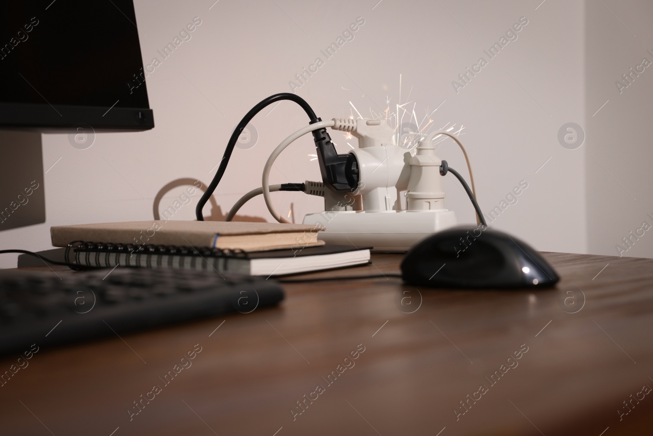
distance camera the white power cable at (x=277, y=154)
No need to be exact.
In this image, the depth of the white power cable at (x=277, y=154) is roughly 77 centimeters.
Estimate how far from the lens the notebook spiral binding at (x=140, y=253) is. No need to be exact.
Relative to the camera, the notebook spiral binding at (x=140, y=253) sits at a depth of 55 centimeters.
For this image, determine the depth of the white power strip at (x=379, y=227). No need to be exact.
From where the picture was taken, the white power strip at (x=379, y=227) is about 70 centimeters away.
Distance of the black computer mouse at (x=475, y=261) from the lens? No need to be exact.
The distance from the camera to the black computer mouse at (x=475, y=261) is 49 centimeters.
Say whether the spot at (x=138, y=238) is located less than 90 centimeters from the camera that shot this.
yep
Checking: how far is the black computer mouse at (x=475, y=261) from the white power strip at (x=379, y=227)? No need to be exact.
Going straight from the black computer mouse at (x=475, y=261) to the white power strip at (x=379, y=227) covers 21 centimeters.
